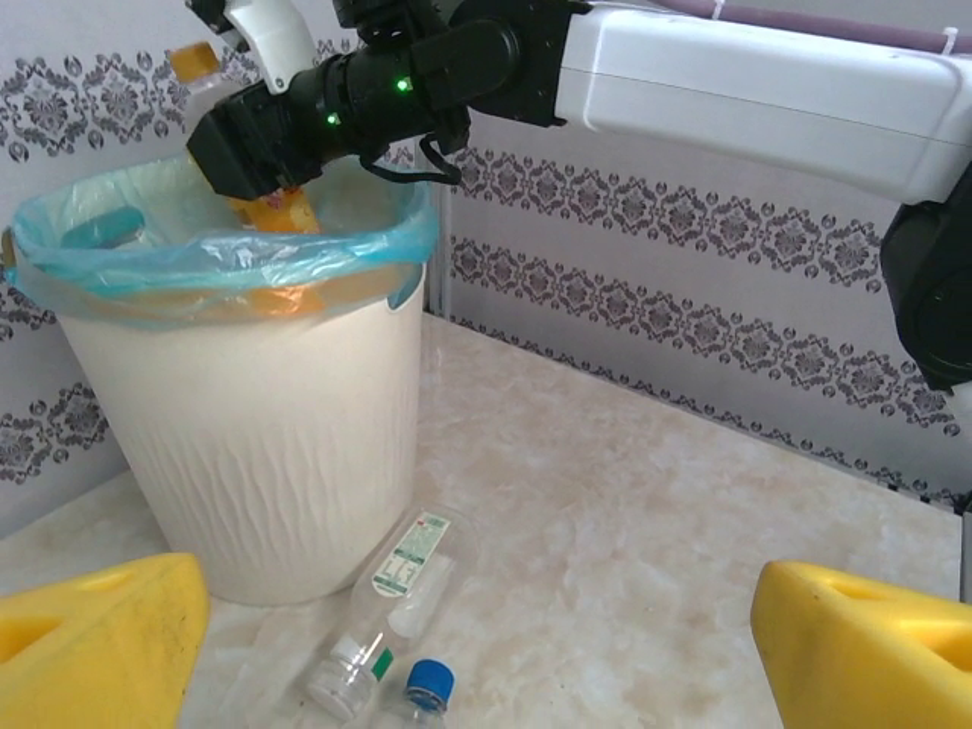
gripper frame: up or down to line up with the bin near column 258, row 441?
Go down.
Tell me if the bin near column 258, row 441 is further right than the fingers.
No.
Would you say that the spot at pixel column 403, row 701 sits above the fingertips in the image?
No.
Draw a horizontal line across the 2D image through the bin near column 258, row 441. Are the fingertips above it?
No.
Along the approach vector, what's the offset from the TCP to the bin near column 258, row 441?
Roughly 245 millimeters ahead of the tips.
